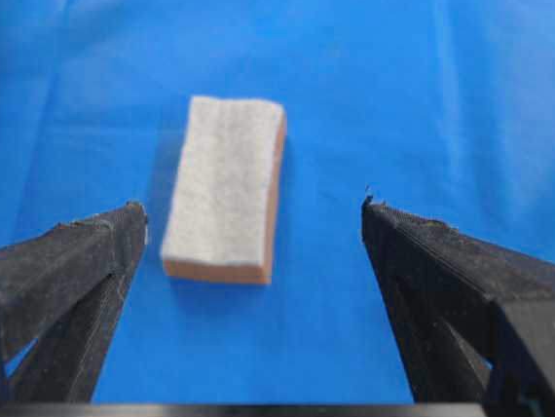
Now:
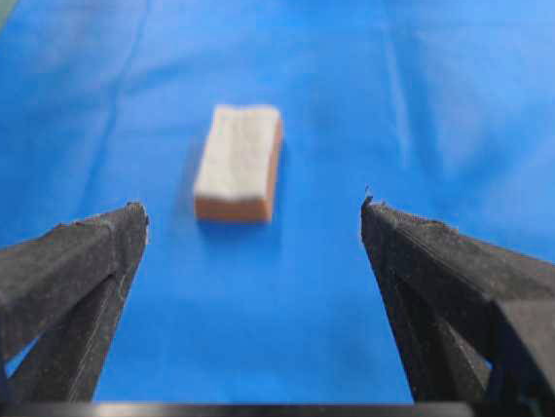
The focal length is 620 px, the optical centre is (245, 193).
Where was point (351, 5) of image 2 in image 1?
out of view
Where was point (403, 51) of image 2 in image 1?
out of view
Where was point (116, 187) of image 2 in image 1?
[58, 217]
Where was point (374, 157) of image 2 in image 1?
[413, 168]
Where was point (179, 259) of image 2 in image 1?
[146, 343]
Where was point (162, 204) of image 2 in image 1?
hidden
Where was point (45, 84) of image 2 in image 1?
out of view
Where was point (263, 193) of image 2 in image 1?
[260, 258]
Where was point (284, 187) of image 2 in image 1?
[289, 219]
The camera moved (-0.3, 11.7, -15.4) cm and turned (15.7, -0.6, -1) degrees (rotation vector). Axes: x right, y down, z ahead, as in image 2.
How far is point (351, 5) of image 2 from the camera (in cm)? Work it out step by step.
In image 1: out of view, so can't triangulate
Depth ≈ 68.6 cm
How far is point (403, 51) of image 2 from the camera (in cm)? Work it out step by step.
In image 1: out of view, so can't triangulate
Depth ≈ 61.6 cm
